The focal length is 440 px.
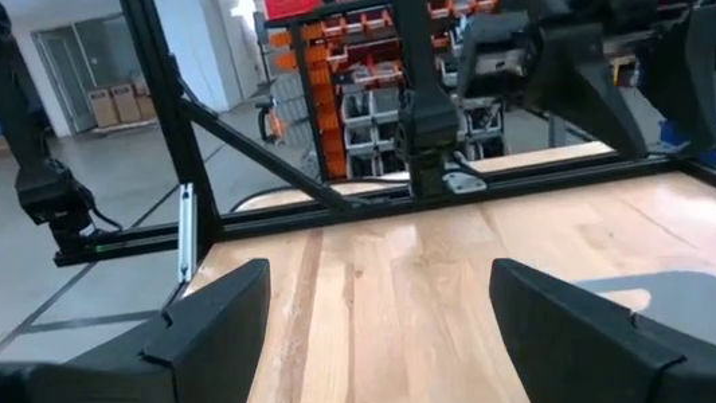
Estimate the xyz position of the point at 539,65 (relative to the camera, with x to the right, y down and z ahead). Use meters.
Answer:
(0.106, -0.080, 0.260)

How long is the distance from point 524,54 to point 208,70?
517.6 cm

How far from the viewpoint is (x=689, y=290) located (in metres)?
0.32

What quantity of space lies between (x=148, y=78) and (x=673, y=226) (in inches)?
27.16

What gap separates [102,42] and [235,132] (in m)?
5.27

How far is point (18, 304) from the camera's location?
228.0 cm

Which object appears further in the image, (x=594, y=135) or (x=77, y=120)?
(x=77, y=120)

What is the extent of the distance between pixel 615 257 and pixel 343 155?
1922 mm

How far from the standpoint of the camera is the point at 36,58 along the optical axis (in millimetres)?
4673

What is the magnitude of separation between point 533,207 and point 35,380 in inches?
25.38

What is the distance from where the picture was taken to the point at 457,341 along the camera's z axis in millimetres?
406

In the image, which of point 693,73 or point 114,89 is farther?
point 114,89

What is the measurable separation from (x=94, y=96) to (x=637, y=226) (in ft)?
18.46

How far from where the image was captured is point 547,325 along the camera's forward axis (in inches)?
3.26

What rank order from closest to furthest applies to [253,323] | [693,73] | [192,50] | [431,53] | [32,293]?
[253,323], [693,73], [431,53], [32,293], [192,50]

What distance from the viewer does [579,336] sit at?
0.07 m

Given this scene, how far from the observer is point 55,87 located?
4.80 metres

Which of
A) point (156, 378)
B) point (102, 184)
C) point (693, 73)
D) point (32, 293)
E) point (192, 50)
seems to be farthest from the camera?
point (192, 50)

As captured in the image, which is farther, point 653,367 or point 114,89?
point 114,89

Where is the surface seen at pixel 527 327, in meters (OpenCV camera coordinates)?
(0.034, 0.026, 0.090)

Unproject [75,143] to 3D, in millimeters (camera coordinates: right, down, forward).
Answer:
(-3383, -699, 5004)

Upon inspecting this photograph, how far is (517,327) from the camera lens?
0.09m

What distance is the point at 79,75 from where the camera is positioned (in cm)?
481.8
